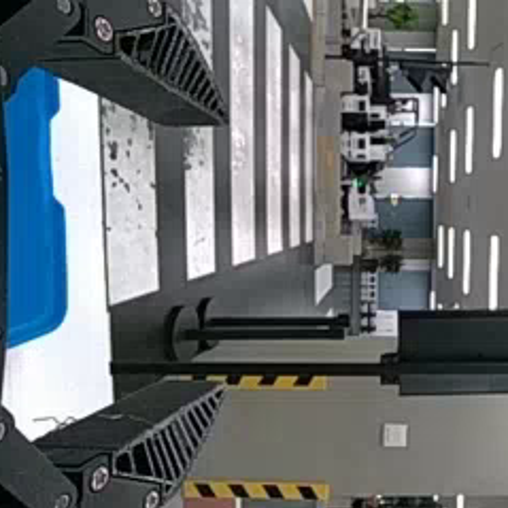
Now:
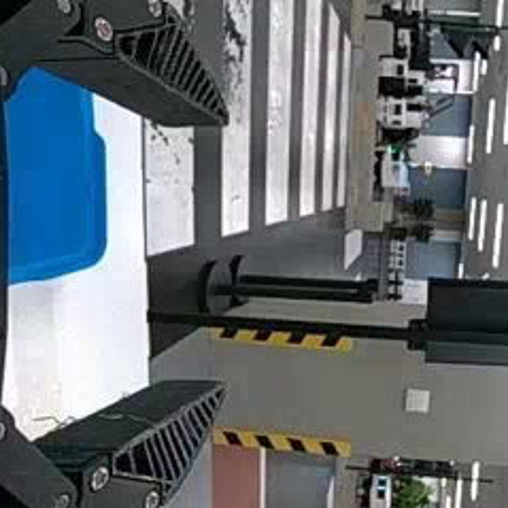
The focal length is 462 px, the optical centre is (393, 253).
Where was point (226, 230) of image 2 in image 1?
[192, 273]
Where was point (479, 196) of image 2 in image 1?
[446, 224]
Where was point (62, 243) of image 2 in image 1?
[21, 311]
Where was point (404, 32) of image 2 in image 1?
[364, 70]
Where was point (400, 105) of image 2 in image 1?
[364, 139]
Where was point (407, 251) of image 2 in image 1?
[378, 283]
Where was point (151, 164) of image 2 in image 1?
[112, 211]
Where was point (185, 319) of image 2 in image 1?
[152, 369]
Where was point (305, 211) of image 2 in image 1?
[272, 249]
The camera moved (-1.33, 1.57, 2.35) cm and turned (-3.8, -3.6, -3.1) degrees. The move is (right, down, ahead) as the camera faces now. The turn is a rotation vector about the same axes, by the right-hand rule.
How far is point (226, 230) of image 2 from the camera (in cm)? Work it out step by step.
In image 1: (192, 273)
Lens distortion: small
Corrected for the turn = (192, 273) rotated by (3.8, 3.6, 3.1) degrees = (226, 232)
Parallax in y = 232 − 230 = 2 px, too small to triangulate
Estimated depth ≈ 269.1 cm
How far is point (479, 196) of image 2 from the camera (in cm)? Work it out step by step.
In image 1: (446, 224)
Lens distortion: small
Corrected for the turn = (446, 224) rotated by (3.8, 3.6, 3.1) degrees = (478, 196)
Parallax in x = 478 − 479 = -1 px, too small to triangulate
Estimated depth ≈ 975.7 cm
